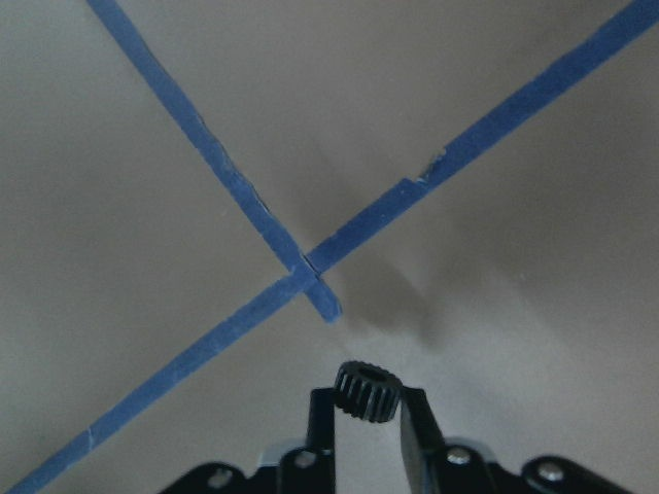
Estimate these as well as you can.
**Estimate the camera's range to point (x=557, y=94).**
0.16 m

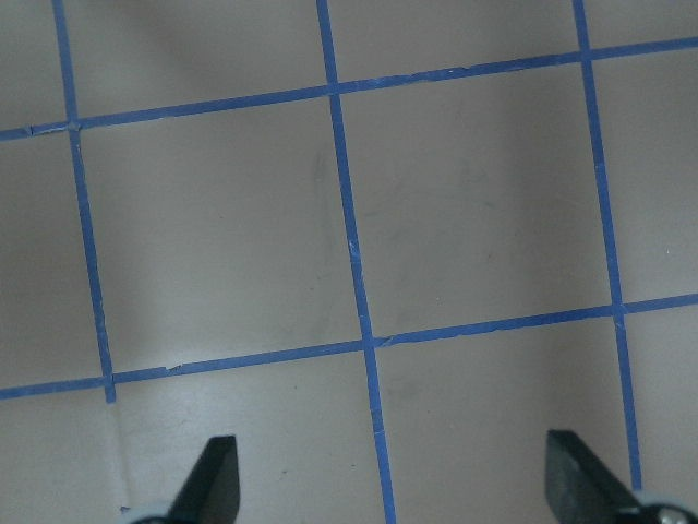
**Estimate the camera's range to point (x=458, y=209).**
0.47 m

